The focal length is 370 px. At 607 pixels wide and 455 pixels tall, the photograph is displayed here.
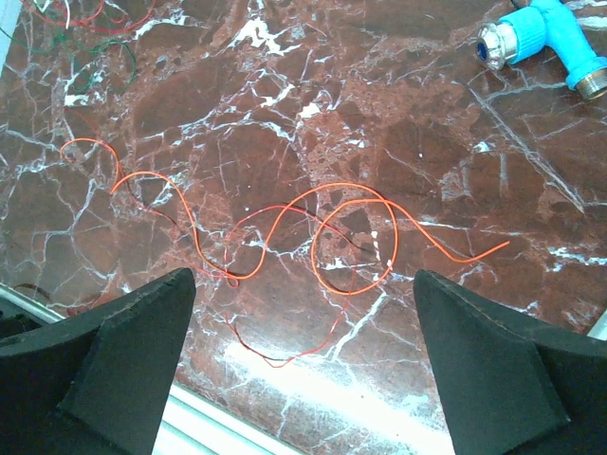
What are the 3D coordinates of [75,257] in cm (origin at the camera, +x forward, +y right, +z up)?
(48.9, -30.6, -3.6)

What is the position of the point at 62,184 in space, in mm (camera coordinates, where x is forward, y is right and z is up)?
(518, -343, 65)

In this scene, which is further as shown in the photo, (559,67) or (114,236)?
(114,236)

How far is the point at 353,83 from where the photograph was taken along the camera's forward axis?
0.371 m

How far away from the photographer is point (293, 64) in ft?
1.310

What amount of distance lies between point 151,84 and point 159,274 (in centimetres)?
24.5

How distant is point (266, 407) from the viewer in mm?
362

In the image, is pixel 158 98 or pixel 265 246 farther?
pixel 158 98

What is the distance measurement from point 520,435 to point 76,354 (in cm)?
9.6

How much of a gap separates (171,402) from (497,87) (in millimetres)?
447

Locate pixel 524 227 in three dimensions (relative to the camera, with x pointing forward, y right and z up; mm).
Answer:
(299, 176, 2)

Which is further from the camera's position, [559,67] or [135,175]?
[135,175]

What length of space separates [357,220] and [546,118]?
0.177 meters

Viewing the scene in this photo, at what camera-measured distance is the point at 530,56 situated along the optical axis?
0.312 metres

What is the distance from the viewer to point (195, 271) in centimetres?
41.3

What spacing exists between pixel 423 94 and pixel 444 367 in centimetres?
28.7

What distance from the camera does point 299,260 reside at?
1.210ft

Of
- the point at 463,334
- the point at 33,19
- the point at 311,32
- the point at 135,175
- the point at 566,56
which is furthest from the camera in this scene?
the point at 33,19

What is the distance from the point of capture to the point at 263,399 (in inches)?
14.35

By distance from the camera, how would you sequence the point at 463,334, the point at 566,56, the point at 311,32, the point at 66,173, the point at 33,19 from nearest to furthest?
the point at 463,334, the point at 566,56, the point at 311,32, the point at 66,173, the point at 33,19

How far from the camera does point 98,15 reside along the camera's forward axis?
0.533 m

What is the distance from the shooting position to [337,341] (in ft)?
1.129

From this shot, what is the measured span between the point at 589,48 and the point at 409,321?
0.255 m
